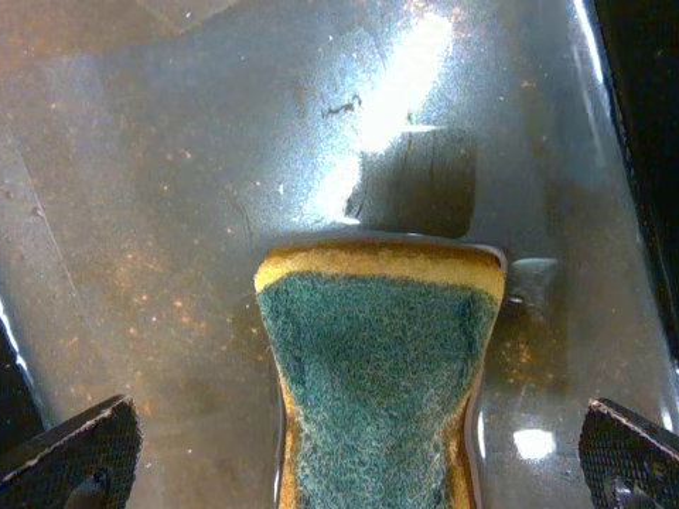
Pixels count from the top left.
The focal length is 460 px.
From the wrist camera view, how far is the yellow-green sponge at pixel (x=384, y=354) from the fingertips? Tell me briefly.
My estimate: 0.015 m.

